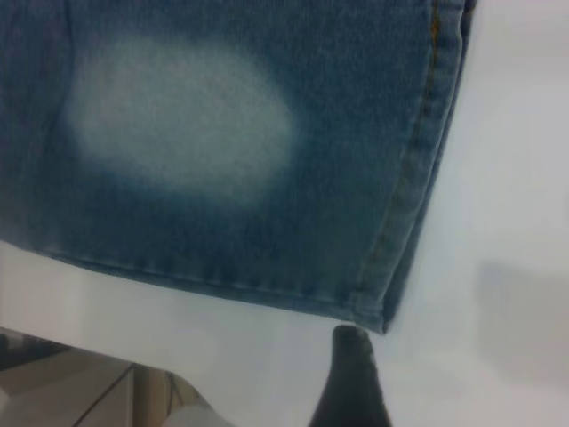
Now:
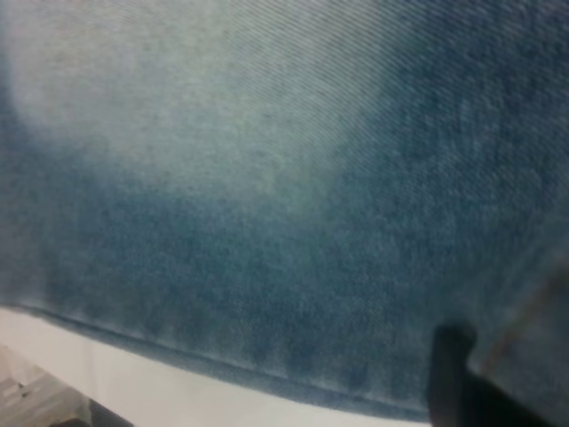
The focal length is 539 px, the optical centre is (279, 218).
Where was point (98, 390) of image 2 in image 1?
[71, 328]
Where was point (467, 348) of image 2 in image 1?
on the gripper
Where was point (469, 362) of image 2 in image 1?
on the gripper
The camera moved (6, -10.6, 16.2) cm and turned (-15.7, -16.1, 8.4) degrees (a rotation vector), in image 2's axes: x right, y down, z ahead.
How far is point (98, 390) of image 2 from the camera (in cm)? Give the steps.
Match in image 1: (71, 328)
Lens distortion: small
Without the rotation = (71, 328) rotated by (15.7, 16.1, -8.4) degrees = (241, 192)
Disparity in y = 192 - 390 = -198 px
Pixels from centre = 192 - 218 = -26 px
Depth = (focal length * move down - pixels from centre * move ahead) / disparity = (539 * (-10.6) - (-26) * 16.2) / (-198) = (-5713.4 - (-421.2)) / (-198) = -5292.2 / (-198) = 26.7 cm
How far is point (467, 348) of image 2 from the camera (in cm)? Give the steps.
Match in image 1: it moves with the camera, so can't triangulate
Depth: about 11.1 cm
